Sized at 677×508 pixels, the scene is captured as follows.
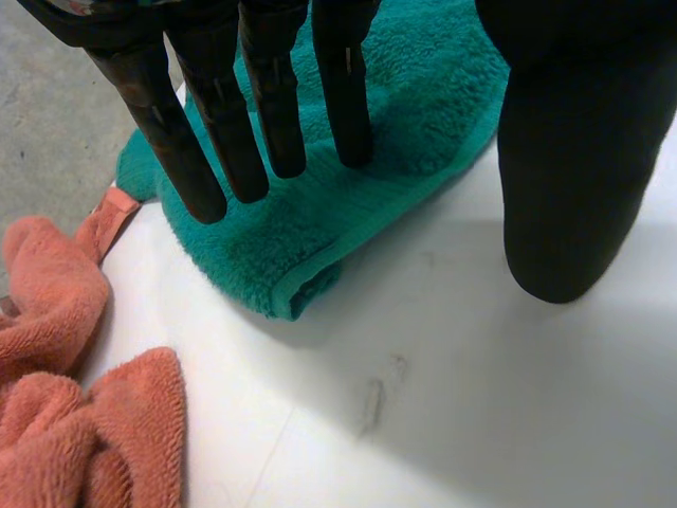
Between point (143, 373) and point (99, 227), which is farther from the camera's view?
point (99, 227)

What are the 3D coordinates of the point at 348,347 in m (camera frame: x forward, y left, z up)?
(0.134, -0.003, -0.029)

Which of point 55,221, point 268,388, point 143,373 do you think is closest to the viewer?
point 268,388

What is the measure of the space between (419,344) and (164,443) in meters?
0.103

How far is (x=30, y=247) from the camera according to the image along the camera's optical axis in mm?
341

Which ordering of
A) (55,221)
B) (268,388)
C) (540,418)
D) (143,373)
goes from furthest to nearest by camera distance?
1. (55,221)
2. (143,373)
3. (268,388)
4. (540,418)

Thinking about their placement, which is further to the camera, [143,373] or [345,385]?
[143,373]

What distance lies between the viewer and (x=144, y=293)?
260 mm

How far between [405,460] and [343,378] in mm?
31

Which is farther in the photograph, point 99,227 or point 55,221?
point 55,221

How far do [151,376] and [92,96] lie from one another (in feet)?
1.723

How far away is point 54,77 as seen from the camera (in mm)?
526

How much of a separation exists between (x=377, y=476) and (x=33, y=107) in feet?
2.023

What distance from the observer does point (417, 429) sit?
0.109 meters

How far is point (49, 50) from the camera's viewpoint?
521 millimetres

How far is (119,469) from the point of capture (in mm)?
144

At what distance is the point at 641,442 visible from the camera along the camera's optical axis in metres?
0.086

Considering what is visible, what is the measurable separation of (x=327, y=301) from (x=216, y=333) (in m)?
0.061

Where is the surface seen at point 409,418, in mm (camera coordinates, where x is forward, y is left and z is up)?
(112, -19, -44)

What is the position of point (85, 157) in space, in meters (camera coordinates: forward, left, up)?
(0.556, 0.344, 0.136)

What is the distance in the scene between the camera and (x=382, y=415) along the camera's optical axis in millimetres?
116

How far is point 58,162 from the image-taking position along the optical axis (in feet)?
1.763
